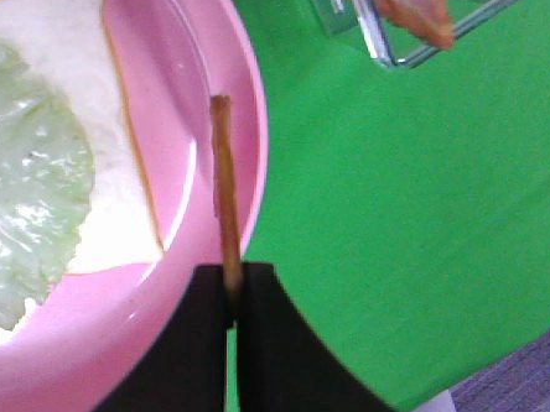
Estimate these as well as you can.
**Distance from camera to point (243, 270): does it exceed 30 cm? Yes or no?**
No

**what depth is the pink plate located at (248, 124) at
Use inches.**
8.8

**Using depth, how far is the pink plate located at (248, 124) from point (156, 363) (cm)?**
15.0

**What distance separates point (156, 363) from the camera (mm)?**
84

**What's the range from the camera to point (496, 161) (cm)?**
32.7

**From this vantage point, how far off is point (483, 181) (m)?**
0.327

